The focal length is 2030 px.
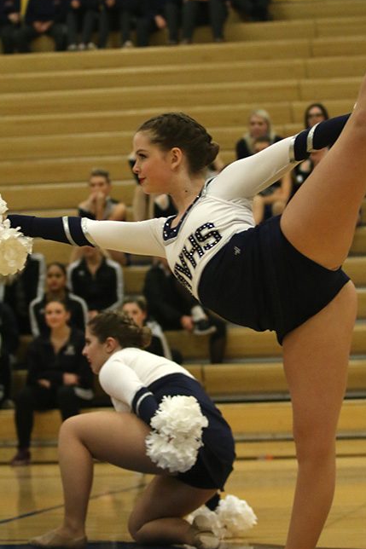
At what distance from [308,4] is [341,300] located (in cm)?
1891

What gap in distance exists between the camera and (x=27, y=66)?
22610 millimetres

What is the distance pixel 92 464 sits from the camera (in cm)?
868

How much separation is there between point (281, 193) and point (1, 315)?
2.57 m

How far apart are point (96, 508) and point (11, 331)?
5.56 m

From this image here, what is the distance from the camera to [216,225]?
598cm

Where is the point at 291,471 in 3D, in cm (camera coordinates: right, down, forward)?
(67, 122, 1251)

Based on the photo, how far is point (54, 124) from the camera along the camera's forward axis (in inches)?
820

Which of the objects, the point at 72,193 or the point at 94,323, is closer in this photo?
the point at 94,323

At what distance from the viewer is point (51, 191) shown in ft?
62.7

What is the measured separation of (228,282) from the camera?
584cm

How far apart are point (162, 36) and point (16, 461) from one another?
32.2 ft

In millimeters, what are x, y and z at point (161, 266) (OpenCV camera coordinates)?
(-170, -64, 16125)

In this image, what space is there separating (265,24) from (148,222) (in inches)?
655

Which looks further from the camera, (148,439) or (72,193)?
(72,193)

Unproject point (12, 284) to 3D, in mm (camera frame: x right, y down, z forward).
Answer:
(-1410, 81, 16763)

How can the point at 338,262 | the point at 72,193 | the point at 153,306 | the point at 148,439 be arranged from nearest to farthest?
the point at 338,262 → the point at 148,439 → the point at 153,306 → the point at 72,193

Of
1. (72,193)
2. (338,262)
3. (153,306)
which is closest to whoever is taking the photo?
(338,262)

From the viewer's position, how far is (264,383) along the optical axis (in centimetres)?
1535

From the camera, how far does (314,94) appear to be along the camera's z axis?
20130mm

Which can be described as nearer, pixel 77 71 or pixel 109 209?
pixel 109 209

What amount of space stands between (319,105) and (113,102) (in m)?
4.80

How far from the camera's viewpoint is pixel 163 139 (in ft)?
20.8
